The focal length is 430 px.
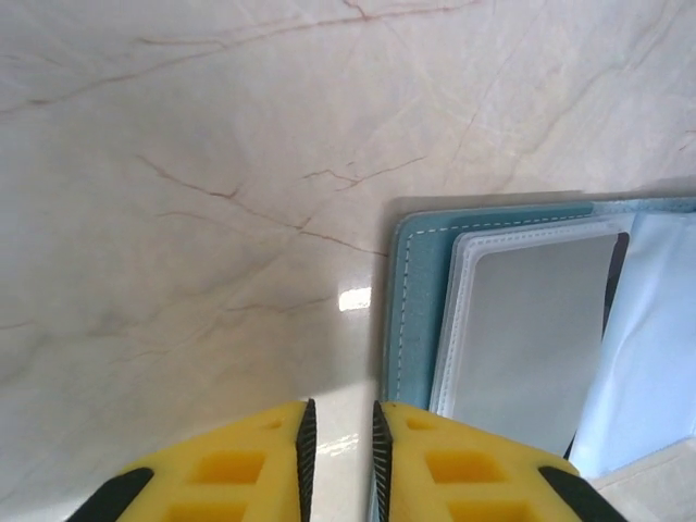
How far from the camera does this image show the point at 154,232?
74mm

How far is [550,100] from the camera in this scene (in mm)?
97

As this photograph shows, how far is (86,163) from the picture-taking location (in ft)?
0.217

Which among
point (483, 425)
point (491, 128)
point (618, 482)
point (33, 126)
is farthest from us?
point (618, 482)

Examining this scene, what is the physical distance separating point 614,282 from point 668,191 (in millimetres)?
31

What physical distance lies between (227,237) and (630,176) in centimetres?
10.9

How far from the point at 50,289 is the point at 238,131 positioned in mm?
41

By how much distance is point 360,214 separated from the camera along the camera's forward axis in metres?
0.088

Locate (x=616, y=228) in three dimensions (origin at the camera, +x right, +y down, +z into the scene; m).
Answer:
(0.076, -0.009, 0.118)

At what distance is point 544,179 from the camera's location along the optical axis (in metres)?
0.105

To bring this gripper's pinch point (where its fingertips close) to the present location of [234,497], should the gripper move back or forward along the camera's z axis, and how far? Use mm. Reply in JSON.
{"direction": "back", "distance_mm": 37}

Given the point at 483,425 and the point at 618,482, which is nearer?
the point at 483,425

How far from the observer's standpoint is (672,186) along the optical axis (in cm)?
12.5

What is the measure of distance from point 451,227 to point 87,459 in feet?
0.291

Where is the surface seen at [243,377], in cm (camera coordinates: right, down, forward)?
(-2.1, 2.5, 9.1)

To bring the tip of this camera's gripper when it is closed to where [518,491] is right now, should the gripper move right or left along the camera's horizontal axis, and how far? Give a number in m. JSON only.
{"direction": "right", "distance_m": 0.023}

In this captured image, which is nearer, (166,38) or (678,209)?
(166,38)

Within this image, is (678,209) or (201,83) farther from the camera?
(678,209)

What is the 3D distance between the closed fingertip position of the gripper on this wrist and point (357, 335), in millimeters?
19

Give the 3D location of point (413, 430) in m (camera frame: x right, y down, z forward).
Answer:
(0.013, 0.029, 0.074)

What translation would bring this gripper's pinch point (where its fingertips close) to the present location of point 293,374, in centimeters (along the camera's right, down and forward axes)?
(-1.2, -1.0, 0.2)

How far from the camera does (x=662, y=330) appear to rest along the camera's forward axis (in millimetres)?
149

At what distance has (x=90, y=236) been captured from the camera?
70 millimetres

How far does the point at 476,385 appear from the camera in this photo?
4.51 inches

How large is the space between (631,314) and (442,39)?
10.9 cm

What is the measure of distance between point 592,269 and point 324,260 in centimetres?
8.0

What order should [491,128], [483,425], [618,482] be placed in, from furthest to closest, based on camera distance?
[618,482]
[483,425]
[491,128]
